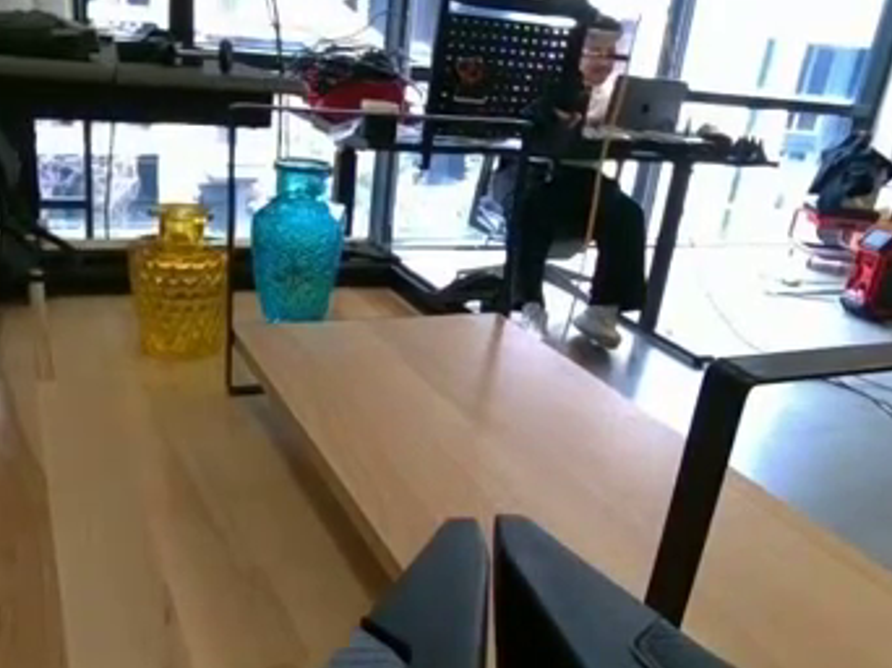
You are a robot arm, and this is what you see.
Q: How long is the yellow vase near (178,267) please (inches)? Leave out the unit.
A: 4.5
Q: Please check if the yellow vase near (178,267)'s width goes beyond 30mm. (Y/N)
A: Y
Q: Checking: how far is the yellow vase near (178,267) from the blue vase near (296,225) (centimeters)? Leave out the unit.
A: 9.7
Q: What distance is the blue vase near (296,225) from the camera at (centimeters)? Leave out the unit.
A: 63.5
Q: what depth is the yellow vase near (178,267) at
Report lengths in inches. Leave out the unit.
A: 23.2
